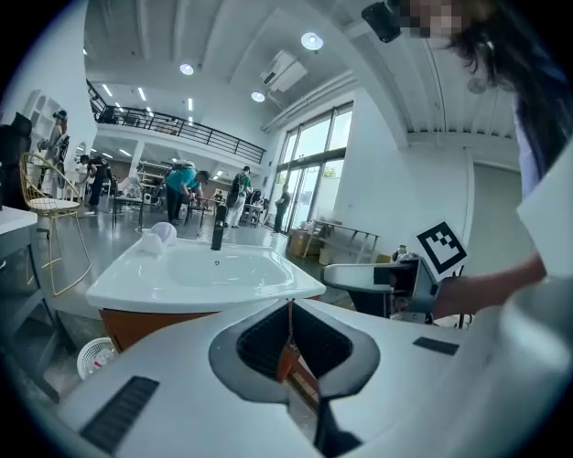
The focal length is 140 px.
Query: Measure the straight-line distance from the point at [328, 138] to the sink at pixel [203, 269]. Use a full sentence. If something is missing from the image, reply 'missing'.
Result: The vector from the point at [328, 138] to the sink at pixel [203, 269] has a length of 4.40 m.
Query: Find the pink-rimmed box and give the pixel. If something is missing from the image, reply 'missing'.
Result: missing
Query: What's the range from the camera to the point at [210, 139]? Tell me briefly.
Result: The depth of the point at [210, 139] is 4.93 m.
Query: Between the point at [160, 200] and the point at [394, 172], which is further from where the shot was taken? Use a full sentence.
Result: Measured from the camera, the farther of the point at [394, 172] and the point at [160, 200] is the point at [160, 200].
